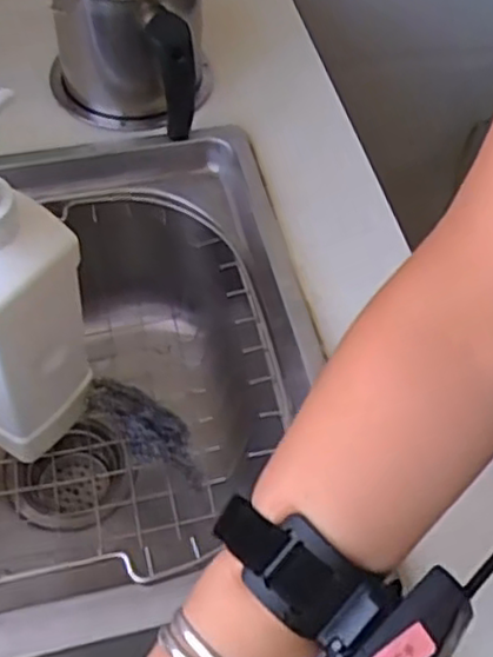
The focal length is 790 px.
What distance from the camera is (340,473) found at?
0.33m

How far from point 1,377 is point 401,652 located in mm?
282

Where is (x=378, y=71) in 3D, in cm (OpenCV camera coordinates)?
(18.7, -36.4, 110.0)

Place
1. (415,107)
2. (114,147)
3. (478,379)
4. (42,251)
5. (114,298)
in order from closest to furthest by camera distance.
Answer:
(478,379), (42,251), (114,147), (114,298), (415,107)

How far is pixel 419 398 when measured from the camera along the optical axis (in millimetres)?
321

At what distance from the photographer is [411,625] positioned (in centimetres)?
32.7

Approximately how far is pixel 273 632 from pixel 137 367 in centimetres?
34.5

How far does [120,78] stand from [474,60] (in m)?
0.76

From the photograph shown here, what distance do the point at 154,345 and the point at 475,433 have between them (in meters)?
0.38

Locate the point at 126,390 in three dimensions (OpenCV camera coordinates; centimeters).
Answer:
(-9.1, 4.6, 60.4)

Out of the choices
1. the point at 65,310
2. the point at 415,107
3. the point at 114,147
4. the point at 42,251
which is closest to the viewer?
the point at 42,251

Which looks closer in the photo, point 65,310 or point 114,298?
point 65,310

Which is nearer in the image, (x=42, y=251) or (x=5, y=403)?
(x=42, y=251)

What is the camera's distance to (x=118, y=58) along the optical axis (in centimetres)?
61.3

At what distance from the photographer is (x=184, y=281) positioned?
0.69 m

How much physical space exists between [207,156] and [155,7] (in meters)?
0.13

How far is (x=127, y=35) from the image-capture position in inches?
22.99

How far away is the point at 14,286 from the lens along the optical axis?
1.440ft

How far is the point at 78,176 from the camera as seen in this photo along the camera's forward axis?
2.024 feet

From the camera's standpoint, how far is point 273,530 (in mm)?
334

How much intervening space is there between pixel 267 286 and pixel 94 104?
0.735 feet

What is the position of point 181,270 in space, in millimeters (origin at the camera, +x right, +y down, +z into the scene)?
(-56, -51, 684)
